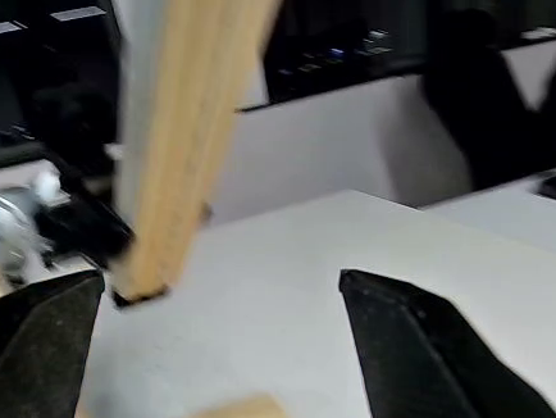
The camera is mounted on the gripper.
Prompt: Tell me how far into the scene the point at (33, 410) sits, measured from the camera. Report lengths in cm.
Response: 6.1

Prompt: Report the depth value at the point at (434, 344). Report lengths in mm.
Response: 64

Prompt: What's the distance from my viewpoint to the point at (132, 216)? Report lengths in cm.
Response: 21.9

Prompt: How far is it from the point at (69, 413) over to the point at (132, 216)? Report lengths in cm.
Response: 15.5

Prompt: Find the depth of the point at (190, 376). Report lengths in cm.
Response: 41.6

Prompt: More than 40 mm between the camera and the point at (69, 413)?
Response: yes

